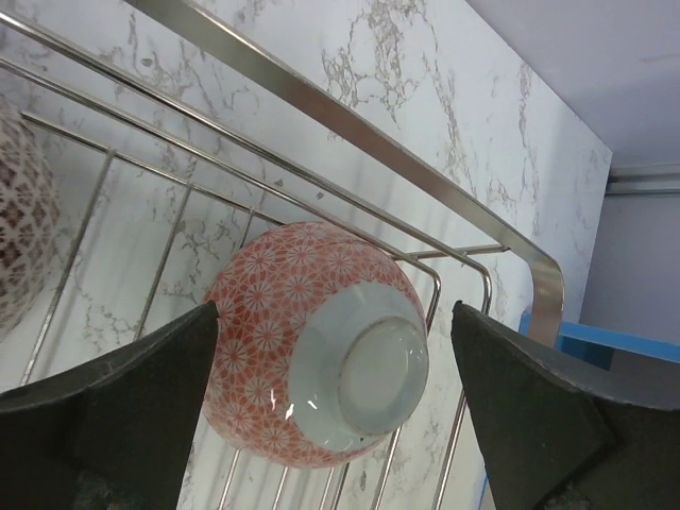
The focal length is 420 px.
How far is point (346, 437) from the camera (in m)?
0.154
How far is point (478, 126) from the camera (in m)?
0.316
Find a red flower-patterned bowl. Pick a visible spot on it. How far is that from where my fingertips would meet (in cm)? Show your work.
Where the fingertips would meet: pixel (332, 314), depth ≈ 14.9 cm
Red flower-patterned bowl: pixel (320, 367), depth ≈ 14.9 cm
Forward = object depth - fingertip depth = 14.9 - 14.9 = 0.0 cm
Right of the fingertips ≈ -0.5 cm
Down from the fingertips ≈ 1.9 cm
Total distance = sqrt(forward^2 + right^2 + down^2) = sqrt(0.0^2 + (-0.5)^2 + 1.9^2) = 2.0 cm
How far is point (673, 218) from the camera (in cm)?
45.5
